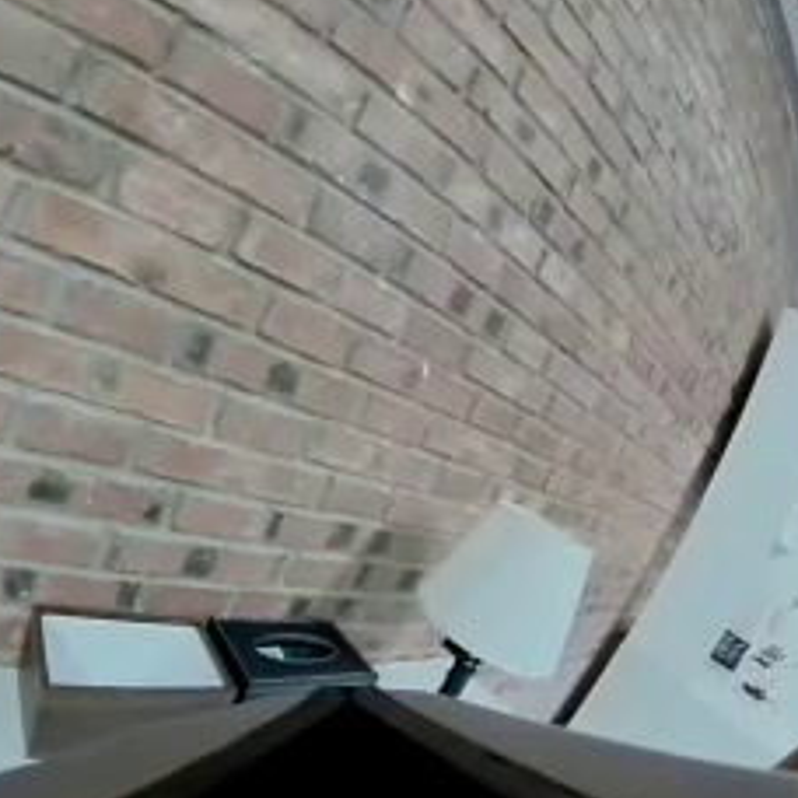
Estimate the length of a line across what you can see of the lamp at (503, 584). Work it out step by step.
True span ≈ 21.5 cm
Opposite edges: (475, 671), (528, 511)
Span in pixels = √((528 - 475)² + (671 - 511)²) = 169 px
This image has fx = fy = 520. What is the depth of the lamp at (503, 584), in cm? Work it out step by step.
Depth = focal length · true span / span in pixels = 520 · 21.5 / 169 = 66.2 cm
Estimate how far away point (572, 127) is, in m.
0.68
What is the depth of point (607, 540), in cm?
125.3
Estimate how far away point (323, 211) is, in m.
0.53
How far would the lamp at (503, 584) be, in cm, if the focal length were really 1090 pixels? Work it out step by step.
Depth = focal length · true span / span in pixels = 1090 · 21.5 / 169 = 138.7 cm
